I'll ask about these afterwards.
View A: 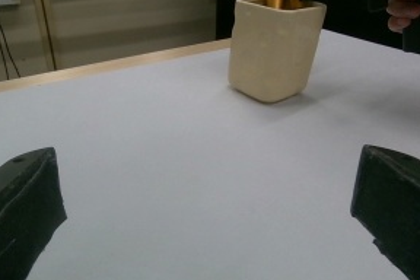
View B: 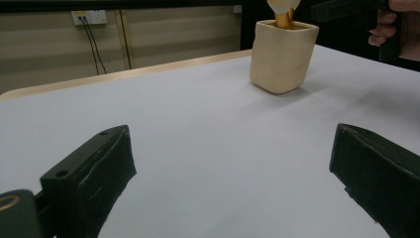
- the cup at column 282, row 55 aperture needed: 10 cm
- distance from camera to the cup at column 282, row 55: 33 cm
